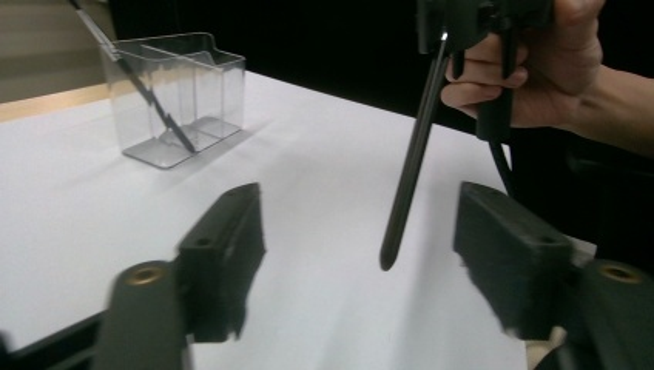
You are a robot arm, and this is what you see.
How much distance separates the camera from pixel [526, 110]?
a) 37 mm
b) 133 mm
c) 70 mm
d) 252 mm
d
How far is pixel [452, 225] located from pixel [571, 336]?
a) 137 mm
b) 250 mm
b
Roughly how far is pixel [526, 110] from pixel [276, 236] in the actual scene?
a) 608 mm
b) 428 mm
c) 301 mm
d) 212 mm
d
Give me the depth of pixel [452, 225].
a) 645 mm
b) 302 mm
b
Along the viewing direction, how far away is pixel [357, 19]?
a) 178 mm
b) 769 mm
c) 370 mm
b
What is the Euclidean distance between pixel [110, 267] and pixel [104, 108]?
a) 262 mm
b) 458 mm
a
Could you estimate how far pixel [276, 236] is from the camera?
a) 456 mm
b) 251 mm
b
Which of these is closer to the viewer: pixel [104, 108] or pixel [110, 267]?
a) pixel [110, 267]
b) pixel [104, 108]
a
